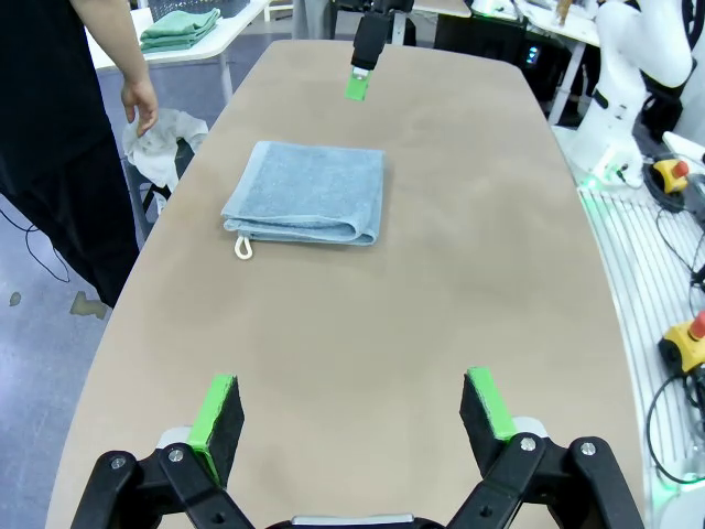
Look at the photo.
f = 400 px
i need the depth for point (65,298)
56.0 in

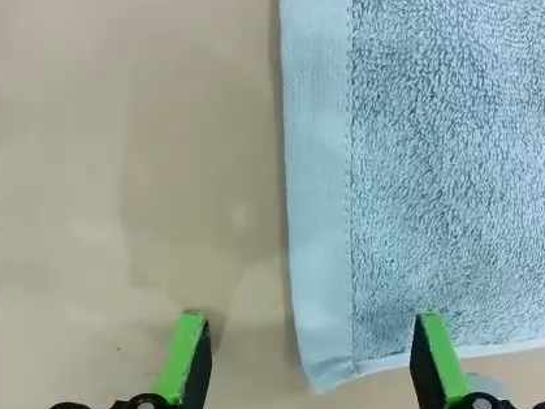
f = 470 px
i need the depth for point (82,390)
6.3 in

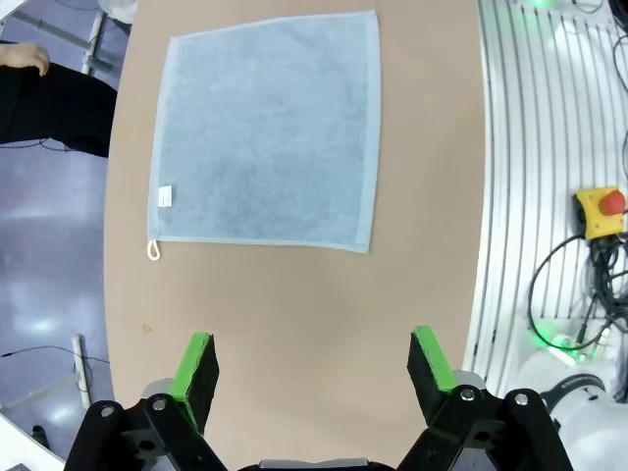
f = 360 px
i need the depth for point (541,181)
20.5 in

